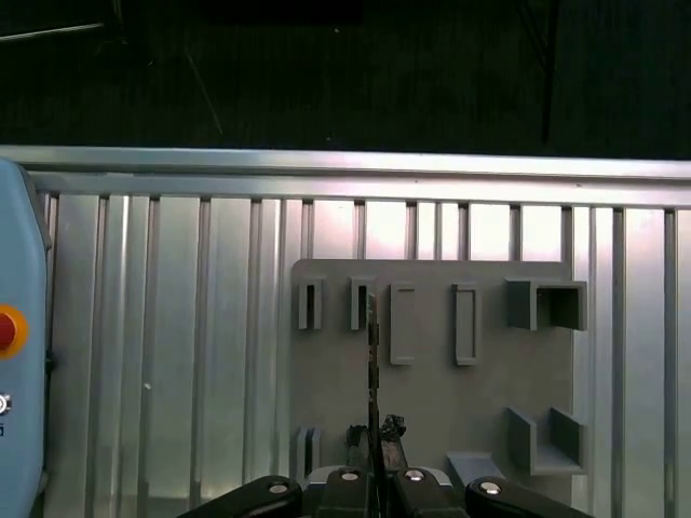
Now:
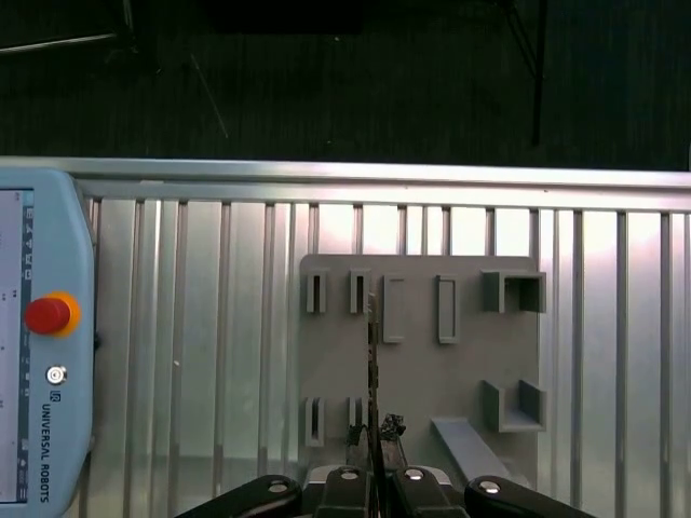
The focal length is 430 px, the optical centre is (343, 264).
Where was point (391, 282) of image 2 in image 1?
[399, 292]
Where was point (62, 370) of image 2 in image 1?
[5, 398]
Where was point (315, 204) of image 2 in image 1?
[310, 200]
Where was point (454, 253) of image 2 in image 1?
[472, 257]
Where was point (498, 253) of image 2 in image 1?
[525, 258]
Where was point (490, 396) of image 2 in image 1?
[519, 431]
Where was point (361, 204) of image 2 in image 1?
[363, 200]
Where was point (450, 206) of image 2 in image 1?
[468, 203]
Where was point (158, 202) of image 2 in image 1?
[125, 198]
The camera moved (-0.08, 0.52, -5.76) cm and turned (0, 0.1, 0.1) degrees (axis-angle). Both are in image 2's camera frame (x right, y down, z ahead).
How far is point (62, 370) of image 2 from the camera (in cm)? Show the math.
Same point in image 1: (5, 398)
Lens distortion: small
With the camera's turn undone = (5, 398) rotated by (0, -0.1, -0.1) degrees = (4, 399)
Shift in x = 4 - 62 = -58 px
Pixels from centre = 4 - 343 = -339 px
Depth = (focal length * move right - pixels from centre * move ahead) / shift = (430 * (-0.08) - (-339) * (-5.76)) / (-58) = (-34.4 - 1952.64) / (-58) = -1987.04 / (-58) = 34.3 cm
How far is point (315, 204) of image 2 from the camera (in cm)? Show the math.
Same point in image 1: (310, 200)
Lens distortion: small
With the camera's turn undone = (310, 200) rotated by (0, -0.1, -0.1) degrees = (309, 200)
Shift in x = 309 - 315 = -6 px, too small to triangulate
Depth by eye ~ 38.6 cm
